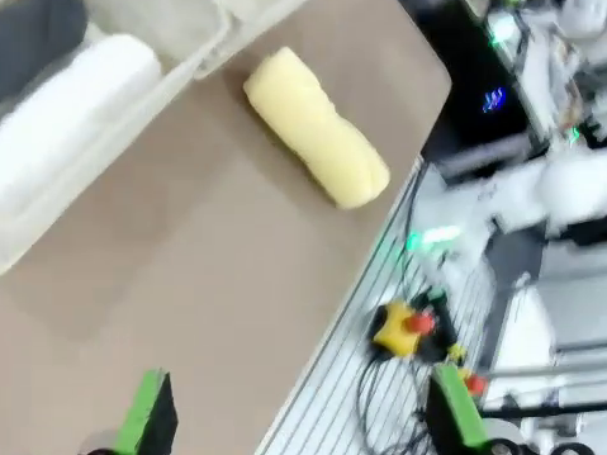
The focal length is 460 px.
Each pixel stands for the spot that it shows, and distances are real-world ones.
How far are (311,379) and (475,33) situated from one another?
1579mm

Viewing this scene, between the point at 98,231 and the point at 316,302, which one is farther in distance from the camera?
the point at 316,302

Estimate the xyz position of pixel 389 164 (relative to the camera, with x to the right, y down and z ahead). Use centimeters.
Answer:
(13.6, -10.1, 71.6)

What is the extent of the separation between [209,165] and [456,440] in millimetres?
430

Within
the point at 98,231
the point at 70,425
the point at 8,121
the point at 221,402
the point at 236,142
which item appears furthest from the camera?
the point at 236,142

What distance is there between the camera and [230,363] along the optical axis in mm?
454

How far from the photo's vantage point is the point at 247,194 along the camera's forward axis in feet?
1.70

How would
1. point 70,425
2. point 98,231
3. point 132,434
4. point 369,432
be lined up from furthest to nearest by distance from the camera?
point 369,432, point 98,231, point 70,425, point 132,434

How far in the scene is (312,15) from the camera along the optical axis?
674 mm

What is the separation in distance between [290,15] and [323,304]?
1.381ft

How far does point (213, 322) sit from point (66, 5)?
337mm

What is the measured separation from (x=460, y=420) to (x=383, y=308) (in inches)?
29.20

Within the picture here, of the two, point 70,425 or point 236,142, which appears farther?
point 236,142

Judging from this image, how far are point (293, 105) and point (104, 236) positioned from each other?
10.00 inches

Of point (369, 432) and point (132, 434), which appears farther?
point (369, 432)

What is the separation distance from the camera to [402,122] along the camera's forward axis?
2.535 ft

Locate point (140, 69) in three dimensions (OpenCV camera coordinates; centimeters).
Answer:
(-13.9, -13.7, 36.1)

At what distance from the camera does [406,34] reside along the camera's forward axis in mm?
867

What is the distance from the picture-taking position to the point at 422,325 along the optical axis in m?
0.77

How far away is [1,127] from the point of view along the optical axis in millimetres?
285

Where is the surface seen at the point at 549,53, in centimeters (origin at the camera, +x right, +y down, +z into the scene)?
(138.6, -99.5, 221.9)

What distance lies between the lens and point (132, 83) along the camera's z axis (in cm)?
35.6

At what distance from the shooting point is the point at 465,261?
3.246ft
